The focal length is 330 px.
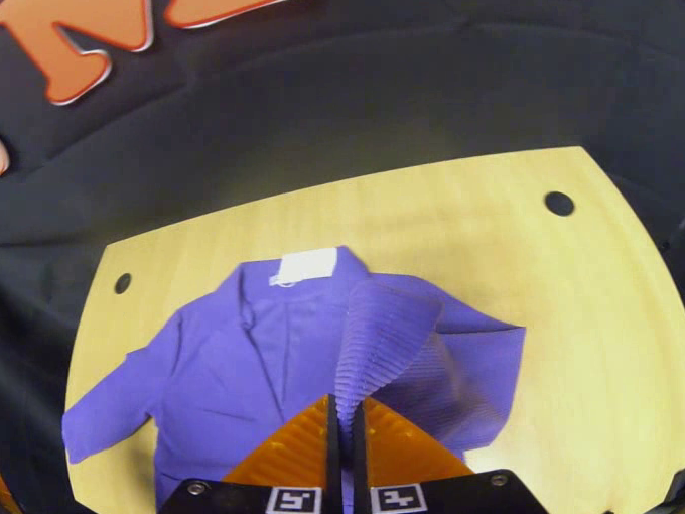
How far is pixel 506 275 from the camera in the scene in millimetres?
395

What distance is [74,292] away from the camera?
0.72 meters

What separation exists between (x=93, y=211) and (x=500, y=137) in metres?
0.78

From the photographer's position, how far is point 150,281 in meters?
0.56

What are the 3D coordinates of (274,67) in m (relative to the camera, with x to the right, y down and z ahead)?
(-0.076, -0.246, 0.305)

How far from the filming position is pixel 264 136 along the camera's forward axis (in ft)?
1.39

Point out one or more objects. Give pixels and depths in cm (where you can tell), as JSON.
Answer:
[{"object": "small white cloth-like tag", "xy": [304, 266], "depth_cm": 47.4}, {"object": "table", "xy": [595, 337], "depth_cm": 30.4}, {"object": "ribbed knit cuff", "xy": [378, 347]}, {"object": "garment", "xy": [231, 377], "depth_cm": 37.9}]

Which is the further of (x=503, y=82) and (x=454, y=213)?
(x=454, y=213)

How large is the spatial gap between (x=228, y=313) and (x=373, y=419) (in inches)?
14.98

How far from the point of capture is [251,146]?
1.447 feet

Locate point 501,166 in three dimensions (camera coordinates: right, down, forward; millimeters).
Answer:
(285, -185, 513)

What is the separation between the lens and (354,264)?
0.45 metres

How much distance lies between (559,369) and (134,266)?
2.559 ft

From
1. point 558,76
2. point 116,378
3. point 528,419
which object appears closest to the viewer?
point 528,419

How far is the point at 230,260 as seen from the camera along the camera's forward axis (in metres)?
0.53

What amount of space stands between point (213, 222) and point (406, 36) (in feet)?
1.67

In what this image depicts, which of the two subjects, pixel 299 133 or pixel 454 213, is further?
pixel 454 213

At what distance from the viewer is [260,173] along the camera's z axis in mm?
514
